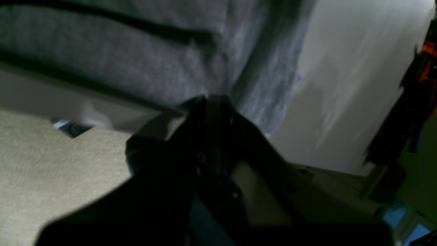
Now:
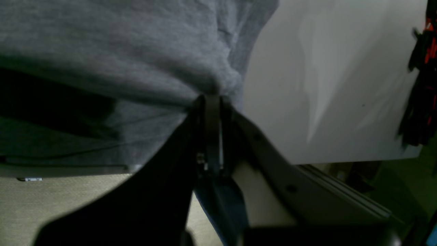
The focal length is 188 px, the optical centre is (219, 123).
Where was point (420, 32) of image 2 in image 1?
[418, 51]
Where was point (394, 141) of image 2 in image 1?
[360, 156]
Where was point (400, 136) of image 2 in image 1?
[366, 152]
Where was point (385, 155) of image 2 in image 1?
[351, 169]
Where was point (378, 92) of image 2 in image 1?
[376, 100]
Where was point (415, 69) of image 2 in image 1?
[402, 86]
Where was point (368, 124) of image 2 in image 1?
[356, 133]
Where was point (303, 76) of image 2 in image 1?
[347, 40]
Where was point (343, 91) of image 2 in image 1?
[360, 83]
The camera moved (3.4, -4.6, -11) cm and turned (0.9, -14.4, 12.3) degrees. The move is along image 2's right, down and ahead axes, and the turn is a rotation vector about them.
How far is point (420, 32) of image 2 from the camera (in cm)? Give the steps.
Match in image 1: (418, 51)
Lens distortion: too large to triangulate
Estimated depth ~ 38.3 cm
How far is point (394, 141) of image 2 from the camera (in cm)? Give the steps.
Match in image 1: (360, 156)
Lens distortion: small
Corrected for the turn = (360, 156) rotated by (-0.9, 14.4, -12.3) degrees = (460, 123)
Disparity in x = 460 - 394 = 66 px
Pixels from centre = 460 - 219 = 241 px
Depth = (focal length * move right - pixels from centre * move ahead) / disparity = (188 * 3.4 - 241 * (-11)) / 66 = (639.2 - (-2651)) / 66 = 3290.2 / 66 = 49.9 cm
